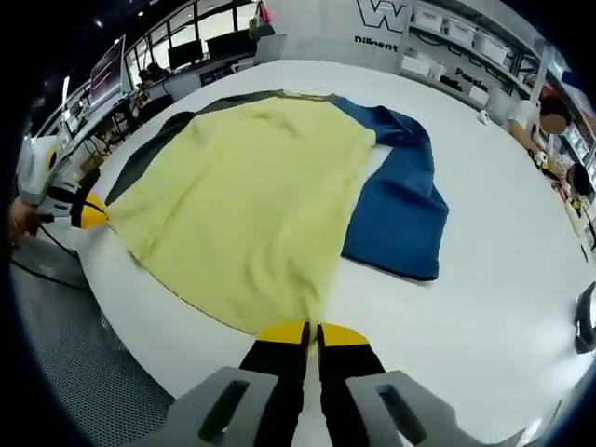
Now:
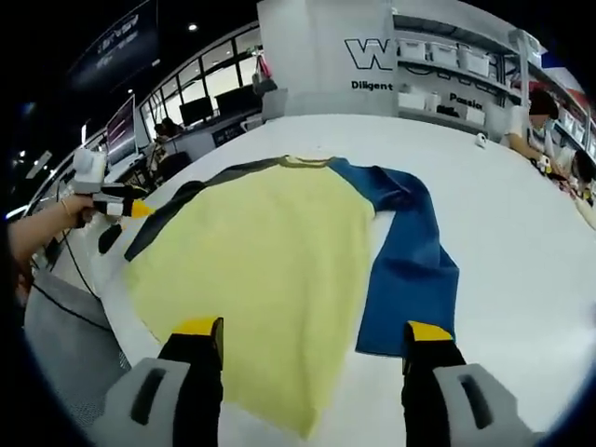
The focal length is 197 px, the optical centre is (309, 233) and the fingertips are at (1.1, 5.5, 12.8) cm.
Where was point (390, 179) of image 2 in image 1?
[394, 118]
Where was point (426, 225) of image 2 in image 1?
[422, 161]
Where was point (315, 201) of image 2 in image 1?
[315, 129]
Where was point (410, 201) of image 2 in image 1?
[410, 141]
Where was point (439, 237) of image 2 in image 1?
[433, 176]
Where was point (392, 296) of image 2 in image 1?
[381, 214]
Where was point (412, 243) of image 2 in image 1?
[406, 171]
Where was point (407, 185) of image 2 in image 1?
[410, 128]
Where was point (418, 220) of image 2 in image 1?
[415, 156]
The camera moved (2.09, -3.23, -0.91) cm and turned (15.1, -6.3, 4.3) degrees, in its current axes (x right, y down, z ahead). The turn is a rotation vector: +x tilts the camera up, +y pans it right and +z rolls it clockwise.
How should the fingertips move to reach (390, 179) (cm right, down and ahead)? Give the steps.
In image 1: (394, 118)
Lens distortion: too large to triangulate
Depth by eye: about 26.9 cm
Right of the camera: about 12.1 cm
Down from the camera: about -8.1 cm
From the fingertips = (right, down, depth) - fingertips = (12.1, -8.1, 26.9) - (1.1, 5.5, 12.8) = (11.0, -13.6, 14.1) cm
If I closed now, would that point be between the fingertips? no
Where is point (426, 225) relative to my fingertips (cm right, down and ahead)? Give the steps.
In image 1: (422, 161)
Lens distortion: too large to triangulate
Depth by eye: about 21.5 cm
Right of the camera: about 14.5 cm
Down from the camera: about -0.9 cm
From the fingertips = (right, down, depth) - fingertips = (14.5, -0.9, 21.5) - (1.1, 5.5, 12.8) = (13.4, -6.4, 8.7) cm
If I closed now, would that point be between the fingertips? no
